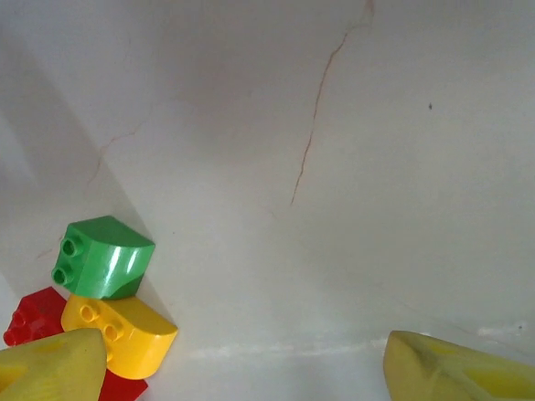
In a mirror-image copy of this picture, where would the yellow brick at x=137, y=335 be relative to the red lego at x=37, y=314: right or left?
left
Cropping slivers off the image's lower edge, which object is lost sooner, the green lego at x=102, y=259 or the yellow brick at x=137, y=335?
the yellow brick
In standard image pixel coordinates, would the check x(the yellow brick at x=137, y=335) < x(the red lego at x=37, y=314) pass?
no
